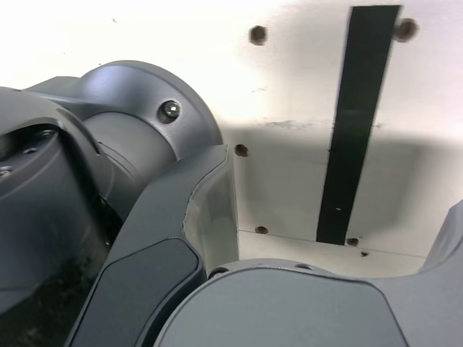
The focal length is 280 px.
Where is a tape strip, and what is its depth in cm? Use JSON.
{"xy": [355, 122], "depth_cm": 15.0}
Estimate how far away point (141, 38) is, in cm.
15.3
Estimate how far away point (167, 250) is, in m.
0.073
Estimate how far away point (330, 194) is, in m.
0.181
